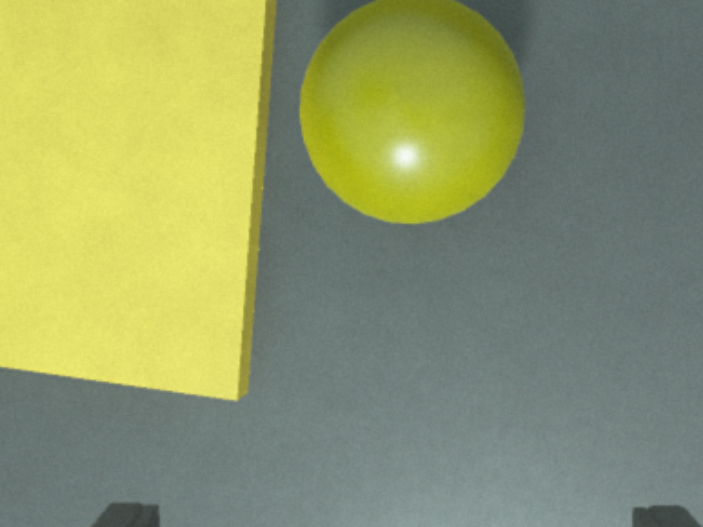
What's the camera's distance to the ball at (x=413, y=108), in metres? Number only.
0.168
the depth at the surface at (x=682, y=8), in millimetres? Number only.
204
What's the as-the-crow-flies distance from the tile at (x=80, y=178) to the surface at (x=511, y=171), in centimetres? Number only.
11.3
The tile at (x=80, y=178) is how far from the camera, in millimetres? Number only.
228
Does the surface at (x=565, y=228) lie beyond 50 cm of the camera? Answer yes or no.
No.
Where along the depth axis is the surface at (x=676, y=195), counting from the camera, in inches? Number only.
8.2
